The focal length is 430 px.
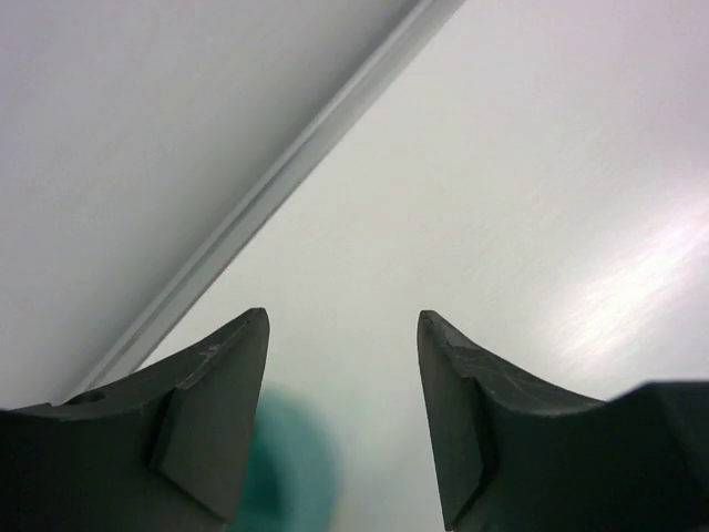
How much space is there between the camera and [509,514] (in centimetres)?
7.0

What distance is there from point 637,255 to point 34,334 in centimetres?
52.3

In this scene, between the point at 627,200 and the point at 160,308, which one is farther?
the point at 160,308

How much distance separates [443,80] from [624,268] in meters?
0.221

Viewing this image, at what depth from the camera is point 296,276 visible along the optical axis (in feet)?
1.266

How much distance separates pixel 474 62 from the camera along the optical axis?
384 millimetres

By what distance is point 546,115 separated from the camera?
13.71 inches

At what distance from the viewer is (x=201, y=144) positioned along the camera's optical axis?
1.331 feet

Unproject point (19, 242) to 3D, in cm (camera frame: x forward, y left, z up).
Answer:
(34.7, 27.5, 2.4)

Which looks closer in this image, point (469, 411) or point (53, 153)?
point (469, 411)

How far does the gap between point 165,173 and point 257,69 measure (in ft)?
0.421

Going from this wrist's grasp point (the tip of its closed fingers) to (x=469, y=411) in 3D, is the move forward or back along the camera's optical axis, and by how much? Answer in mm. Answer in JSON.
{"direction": "back", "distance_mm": 67}

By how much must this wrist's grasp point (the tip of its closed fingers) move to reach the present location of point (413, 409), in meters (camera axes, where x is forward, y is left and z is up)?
(0.173, -0.048, -0.086)

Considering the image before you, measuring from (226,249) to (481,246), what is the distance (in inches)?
9.82

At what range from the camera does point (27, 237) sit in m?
0.349

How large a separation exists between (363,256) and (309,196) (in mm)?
83

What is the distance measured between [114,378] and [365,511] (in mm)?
294

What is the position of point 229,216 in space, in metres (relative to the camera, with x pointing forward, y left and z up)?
(0.453, 0.134, 0.058)

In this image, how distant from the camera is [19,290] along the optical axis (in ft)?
1.223

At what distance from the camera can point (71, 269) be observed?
0.396 m

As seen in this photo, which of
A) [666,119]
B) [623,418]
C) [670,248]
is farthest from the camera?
[666,119]

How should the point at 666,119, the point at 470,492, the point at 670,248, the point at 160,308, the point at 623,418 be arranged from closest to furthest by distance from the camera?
1. the point at 623,418
2. the point at 470,492
3. the point at 670,248
4. the point at 666,119
5. the point at 160,308

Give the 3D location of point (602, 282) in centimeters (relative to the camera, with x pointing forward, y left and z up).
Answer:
(30.3, -17.3, -0.7)

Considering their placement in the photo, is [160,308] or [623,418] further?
[160,308]

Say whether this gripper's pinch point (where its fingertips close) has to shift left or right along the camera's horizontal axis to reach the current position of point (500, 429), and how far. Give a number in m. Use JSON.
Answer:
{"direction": "right", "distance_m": 0.027}

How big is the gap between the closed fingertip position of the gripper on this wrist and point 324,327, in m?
0.217

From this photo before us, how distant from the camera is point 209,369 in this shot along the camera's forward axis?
0.309 feet
